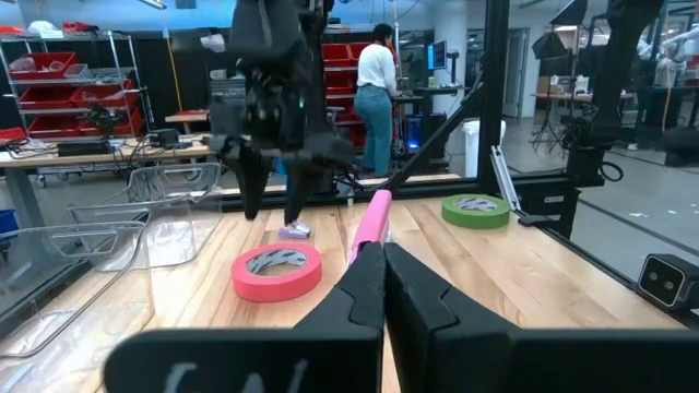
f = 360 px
Q: what's the side-to-side gap from the fingers to the pink tape roll seen at (265, 289)
I need it in m.
A: Probably 0.116 m left.
Q: How far away does the pink tape roll seen at (265, 289) sit from the point where this was shot (m)?
A: Roughly 0.430 m from the viewpoint.
